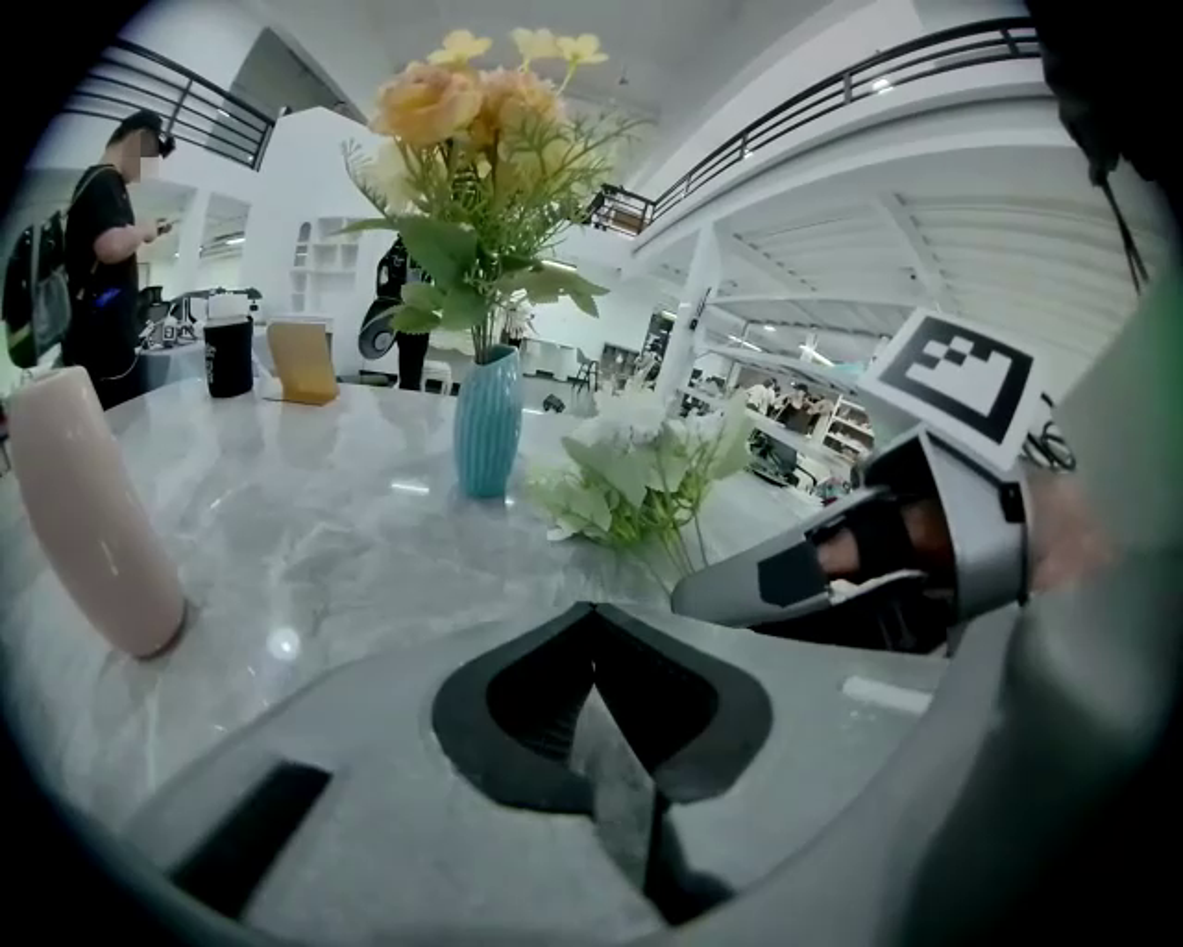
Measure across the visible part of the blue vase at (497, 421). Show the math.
Real span ≈ 5.0 cm
Endpoints: (456, 418), (520, 424)
Span in the image = √((520 - 456)² + (424 - 418)²) = 64 px
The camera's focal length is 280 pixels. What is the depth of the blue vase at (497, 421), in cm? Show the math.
Depth = focal length · real span / span in the image = 280 · 5.0 / 64 = 21.9 cm
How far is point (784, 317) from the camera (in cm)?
185.4
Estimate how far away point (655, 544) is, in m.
0.23
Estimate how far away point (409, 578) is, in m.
0.14
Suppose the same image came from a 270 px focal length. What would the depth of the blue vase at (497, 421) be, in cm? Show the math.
Depth = focal length · real span / span in the image = 270 · 5.0 / 64 = 21.1 cm
